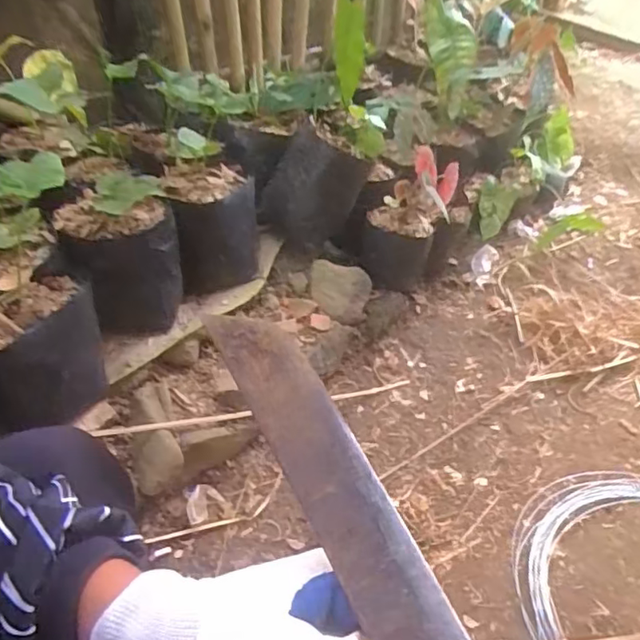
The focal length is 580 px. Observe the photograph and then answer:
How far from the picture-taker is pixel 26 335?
65.2cm

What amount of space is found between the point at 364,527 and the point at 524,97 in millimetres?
1265

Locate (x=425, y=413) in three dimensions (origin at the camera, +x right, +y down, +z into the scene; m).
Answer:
(0.175, 0.157, 0.961)

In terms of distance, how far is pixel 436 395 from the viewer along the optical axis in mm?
993

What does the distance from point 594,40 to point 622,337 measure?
1207mm

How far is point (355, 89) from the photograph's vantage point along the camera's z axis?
4.268ft

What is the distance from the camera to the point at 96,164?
932 millimetres

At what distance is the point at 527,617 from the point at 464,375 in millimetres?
428

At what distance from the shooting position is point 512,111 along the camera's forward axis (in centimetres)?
130.3

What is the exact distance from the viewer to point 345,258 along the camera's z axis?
1.10 m

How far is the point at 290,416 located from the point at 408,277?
889mm

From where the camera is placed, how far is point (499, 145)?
126.8 cm

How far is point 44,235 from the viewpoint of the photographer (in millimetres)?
769

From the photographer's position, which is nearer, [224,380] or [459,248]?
[224,380]

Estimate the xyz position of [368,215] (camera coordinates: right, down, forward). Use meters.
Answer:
(0.085, -0.185, 1.058)

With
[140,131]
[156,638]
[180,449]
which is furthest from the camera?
[140,131]

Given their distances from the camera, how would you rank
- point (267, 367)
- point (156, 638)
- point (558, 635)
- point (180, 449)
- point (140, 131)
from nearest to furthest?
point (156, 638) → point (267, 367) → point (558, 635) → point (180, 449) → point (140, 131)

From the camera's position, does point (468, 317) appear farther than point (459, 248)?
No

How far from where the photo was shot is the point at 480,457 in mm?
900

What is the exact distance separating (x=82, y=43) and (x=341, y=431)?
1.27 m

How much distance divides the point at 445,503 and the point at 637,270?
69.6 centimetres

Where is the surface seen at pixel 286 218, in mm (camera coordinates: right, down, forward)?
(-60, -180, 1045)

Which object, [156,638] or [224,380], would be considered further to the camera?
[224,380]
